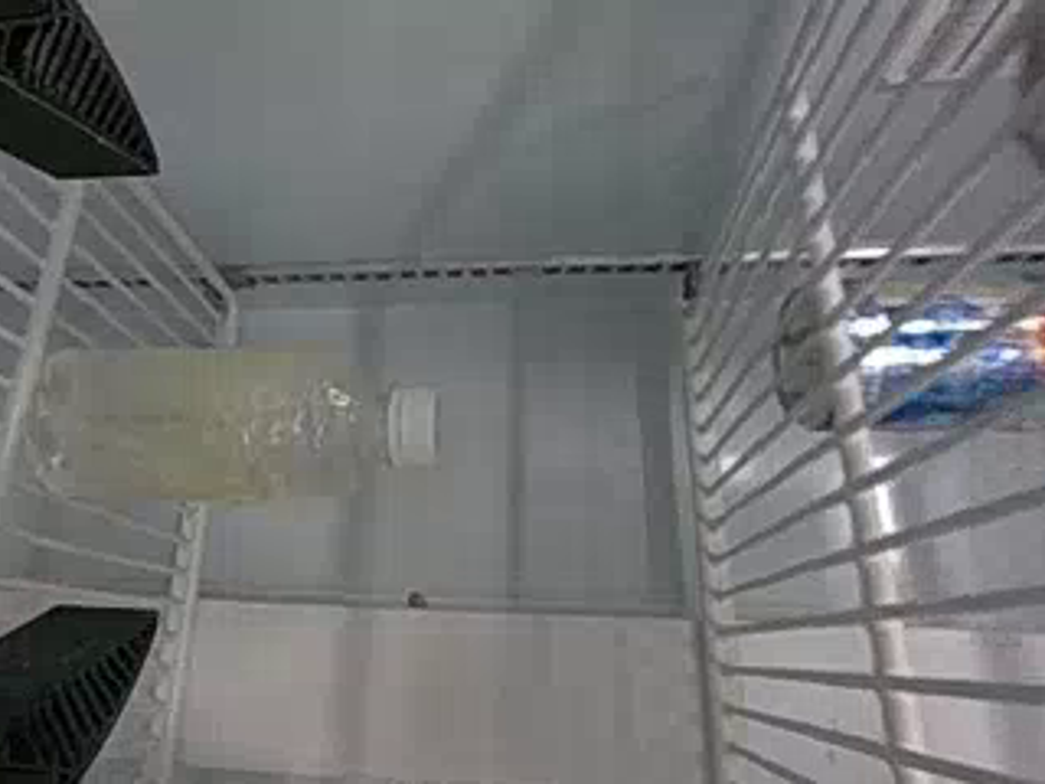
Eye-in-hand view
**Quick check: width of the bottle at (x=161, y=423) in cm?**
5.5 cm

**What distance is the bottle at (x=161, y=423) from the camera at in cm?**
25.5 cm

**The length of the bottle at (x=161, y=423) is what in cm?**
15.1 cm

